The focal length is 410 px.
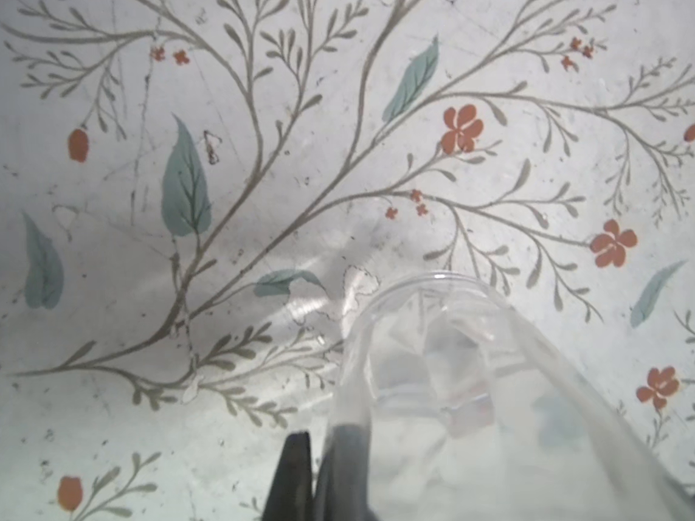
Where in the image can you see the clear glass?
(470, 418)

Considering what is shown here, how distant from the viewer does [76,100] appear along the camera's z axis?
10.4 centimetres

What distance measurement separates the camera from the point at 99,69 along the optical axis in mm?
103

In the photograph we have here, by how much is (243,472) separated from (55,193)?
99 mm

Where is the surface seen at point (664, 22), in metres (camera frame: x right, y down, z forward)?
(0.106, -0.075, 0.135)

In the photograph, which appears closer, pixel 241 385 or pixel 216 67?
pixel 216 67

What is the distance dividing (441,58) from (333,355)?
3.72 inches

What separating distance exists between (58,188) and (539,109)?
0.15 m

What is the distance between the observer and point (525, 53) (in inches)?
5.01

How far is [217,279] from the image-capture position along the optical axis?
0.403ft

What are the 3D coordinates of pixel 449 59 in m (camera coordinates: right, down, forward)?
(0.031, -0.059, 0.123)

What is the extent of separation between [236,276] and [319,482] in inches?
2.38

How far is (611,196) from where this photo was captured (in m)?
0.15

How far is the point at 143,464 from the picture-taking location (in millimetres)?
132

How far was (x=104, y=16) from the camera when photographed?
101 mm

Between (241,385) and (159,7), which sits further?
(241,385)

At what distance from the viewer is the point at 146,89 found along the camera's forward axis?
4.20 inches
